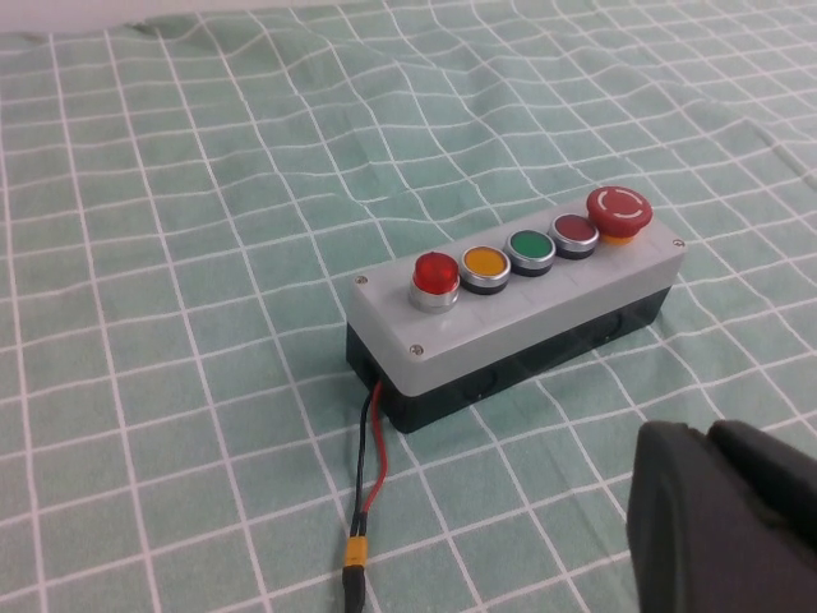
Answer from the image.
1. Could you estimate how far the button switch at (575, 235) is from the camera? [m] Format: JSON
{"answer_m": 0.450}
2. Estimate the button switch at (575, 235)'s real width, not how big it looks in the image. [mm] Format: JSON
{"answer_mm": 28}
